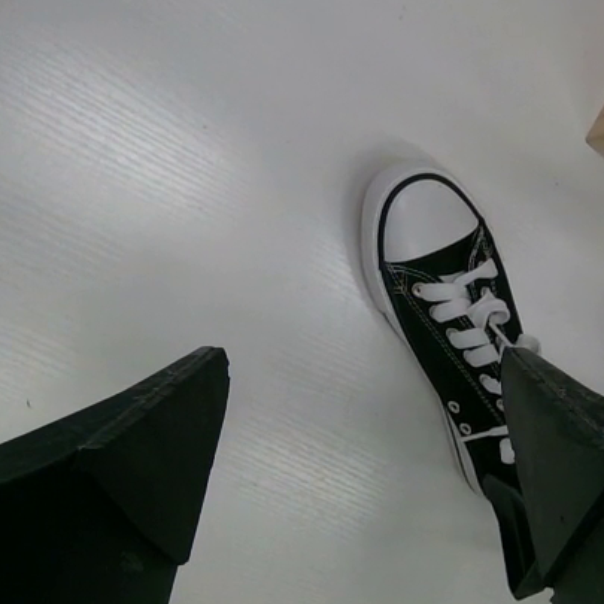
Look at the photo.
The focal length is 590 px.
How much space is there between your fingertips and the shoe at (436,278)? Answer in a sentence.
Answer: Measured at the fingertips, my distance to the shoe is 0.21 m.
